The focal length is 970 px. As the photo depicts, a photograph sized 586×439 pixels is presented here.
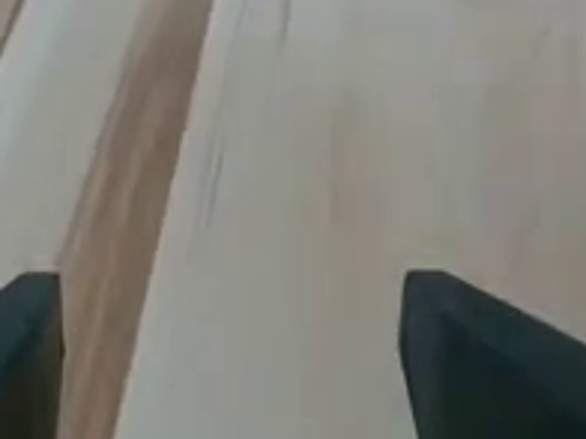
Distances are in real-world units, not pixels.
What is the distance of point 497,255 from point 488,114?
37 millimetres

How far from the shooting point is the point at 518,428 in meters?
0.08

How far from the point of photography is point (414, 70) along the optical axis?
21.4 cm

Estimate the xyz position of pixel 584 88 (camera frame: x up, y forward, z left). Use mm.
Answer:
(28, 213, -60)

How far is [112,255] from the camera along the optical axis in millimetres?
176

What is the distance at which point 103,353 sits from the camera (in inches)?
6.40

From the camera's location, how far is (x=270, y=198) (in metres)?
0.19

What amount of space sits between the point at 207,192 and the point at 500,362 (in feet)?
0.35

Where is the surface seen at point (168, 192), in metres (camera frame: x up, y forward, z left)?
(0.005, 0.187, 0.024)

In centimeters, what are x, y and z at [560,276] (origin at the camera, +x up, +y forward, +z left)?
(-1.0, 18.0, -4.6)

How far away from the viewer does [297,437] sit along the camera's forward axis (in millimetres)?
156

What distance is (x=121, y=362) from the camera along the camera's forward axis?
16.2cm

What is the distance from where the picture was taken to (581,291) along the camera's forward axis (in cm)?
17.9

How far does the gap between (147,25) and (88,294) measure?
0.250 feet

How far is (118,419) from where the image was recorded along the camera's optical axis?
155 millimetres
